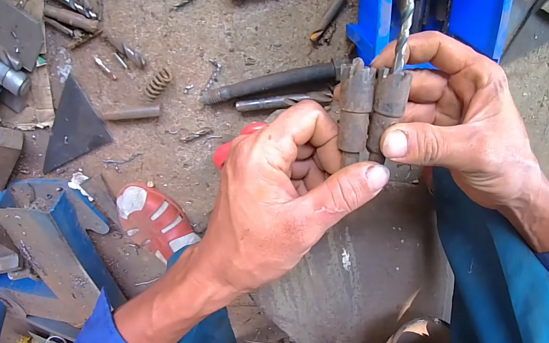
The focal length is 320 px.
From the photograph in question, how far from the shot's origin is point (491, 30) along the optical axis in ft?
0.731

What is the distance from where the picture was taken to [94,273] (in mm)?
489

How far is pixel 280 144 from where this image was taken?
6.56 inches

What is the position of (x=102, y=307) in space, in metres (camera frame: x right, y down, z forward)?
(-0.151, 0.111, 0.221)

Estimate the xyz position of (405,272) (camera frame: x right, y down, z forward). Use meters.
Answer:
(0.167, 0.129, 0.363)

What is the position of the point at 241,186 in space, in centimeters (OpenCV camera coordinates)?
(-1.8, 0.8, 16.6)

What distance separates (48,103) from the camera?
32.6cm

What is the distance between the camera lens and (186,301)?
0.187 metres

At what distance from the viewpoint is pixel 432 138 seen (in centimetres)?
15.1

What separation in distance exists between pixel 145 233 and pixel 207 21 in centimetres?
30.0

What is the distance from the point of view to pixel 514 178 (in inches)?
5.64

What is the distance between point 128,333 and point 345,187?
0.189 meters

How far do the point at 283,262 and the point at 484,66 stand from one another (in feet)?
0.541

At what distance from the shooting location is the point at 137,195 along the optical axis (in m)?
0.409

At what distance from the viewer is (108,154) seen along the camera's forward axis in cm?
39.3

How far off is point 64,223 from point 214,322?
0.275 metres
